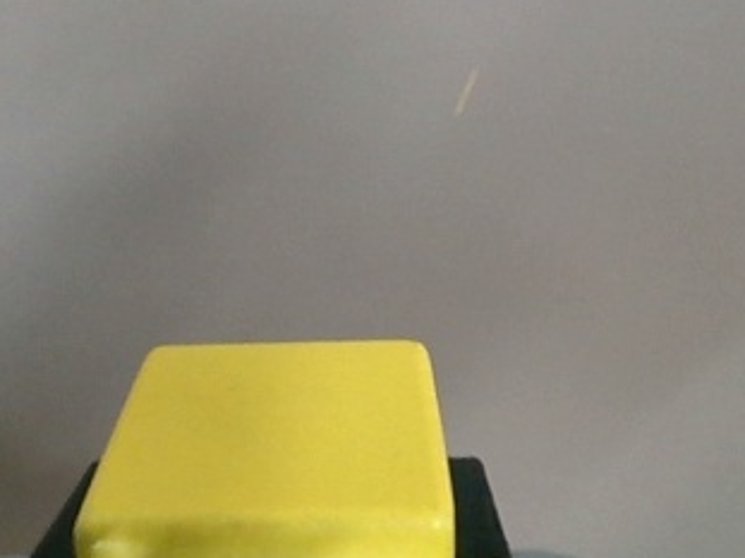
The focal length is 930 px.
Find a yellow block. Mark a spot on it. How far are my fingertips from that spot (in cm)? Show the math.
Where the fingertips would meet: at (285, 501), depth ≈ 16.4 cm
Yellow block: at (262, 532), depth ≈ 11.8 cm
Forward = object depth - fingertip depth = 11.8 - 16.4 = -4.6 cm
Right of the fingertips ≈ 0.0 cm
Down from the fingertips ≈ -1.3 cm
Total distance = √(forward² + right² + down²) = √((-4.6)² + 0.0² + (-1.3)²) = 4.8 cm
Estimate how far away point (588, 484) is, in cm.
57.5
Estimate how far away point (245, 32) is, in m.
0.47
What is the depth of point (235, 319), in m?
0.52
